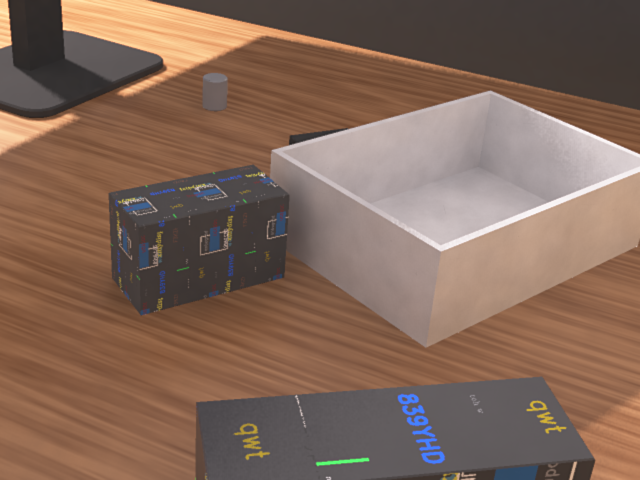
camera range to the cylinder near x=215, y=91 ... 101.3 centimeters.
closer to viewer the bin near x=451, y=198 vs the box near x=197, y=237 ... The box.
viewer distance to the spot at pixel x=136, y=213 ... 66.7 centimeters.
